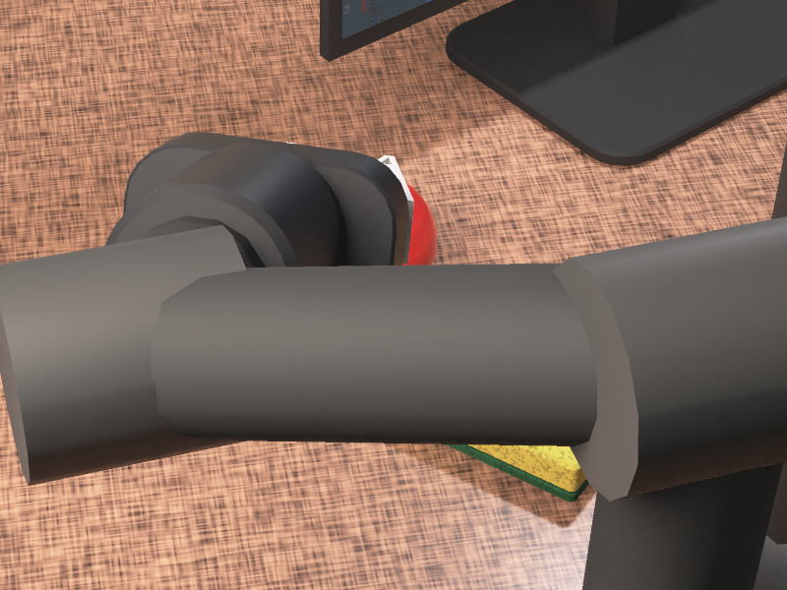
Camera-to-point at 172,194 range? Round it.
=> 60 cm
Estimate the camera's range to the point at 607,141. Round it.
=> 121 cm
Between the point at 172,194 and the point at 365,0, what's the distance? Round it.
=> 52 cm
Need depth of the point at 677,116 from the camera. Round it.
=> 123 cm
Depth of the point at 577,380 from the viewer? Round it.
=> 47 cm
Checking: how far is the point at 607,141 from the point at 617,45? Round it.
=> 10 cm
